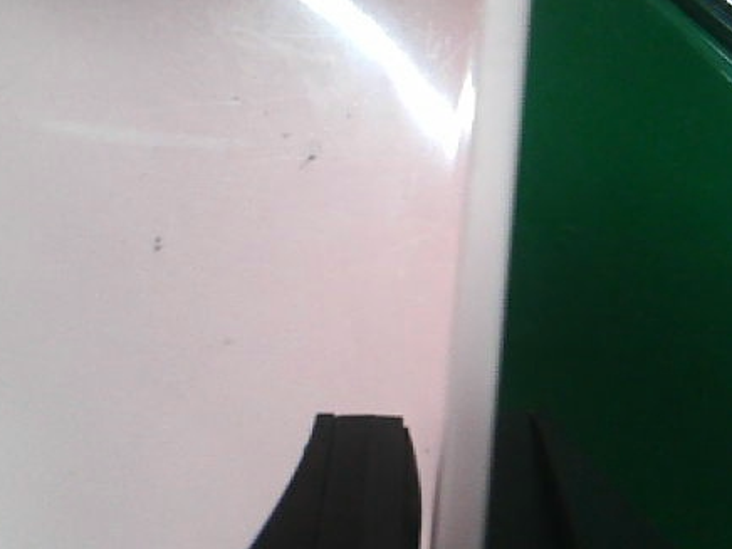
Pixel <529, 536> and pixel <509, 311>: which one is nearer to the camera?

Pixel <529, 536>

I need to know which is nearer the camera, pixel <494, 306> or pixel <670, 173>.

Pixel <494, 306>

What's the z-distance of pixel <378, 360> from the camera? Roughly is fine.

Approximately 19 centimetres

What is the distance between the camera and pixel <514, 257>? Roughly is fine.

Approximately 38 centimetres

